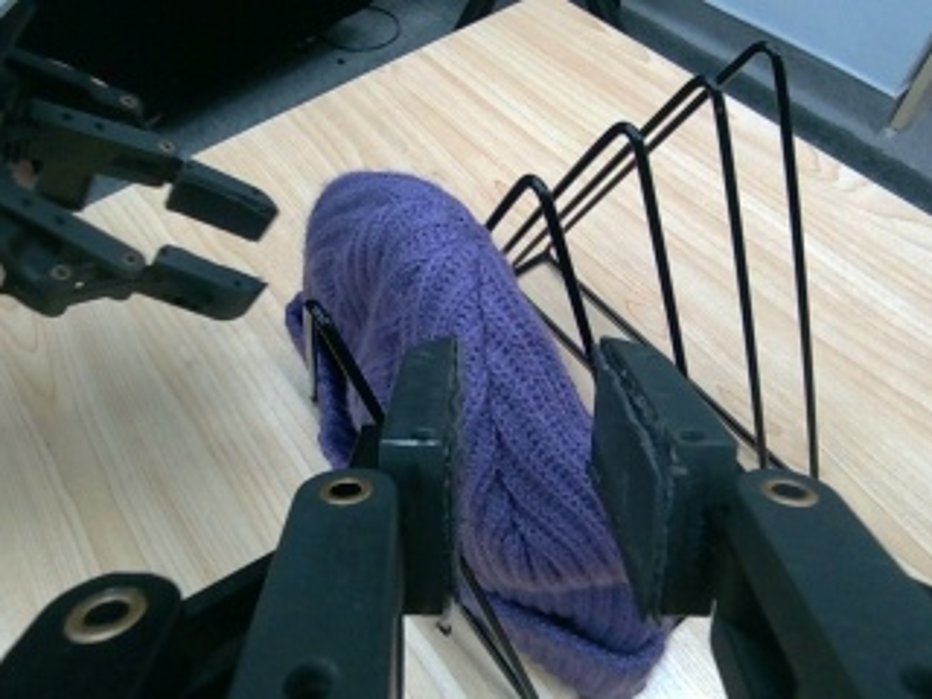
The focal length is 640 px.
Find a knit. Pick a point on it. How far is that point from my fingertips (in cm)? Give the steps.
Where the fingertips would meet: pixel (523, 386), depth ≈ 11.2 cm
Knit: pixel (409, 275), depth ≈ 14.4 cm
Forward = object depth − fingertip depth = 14.4 − 11.2 = 3.2 cm
Right of the fingertips ≈ -2.3 cm
Down from the fingertips ≈ -2.3 cm
Distance = √(forward² + right² + down²) = √(3.2² + (-2.3)² + (-2.3)²) = 4.6 cm
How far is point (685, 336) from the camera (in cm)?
33.8
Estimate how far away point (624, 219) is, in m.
0.387
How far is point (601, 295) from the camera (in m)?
0.356
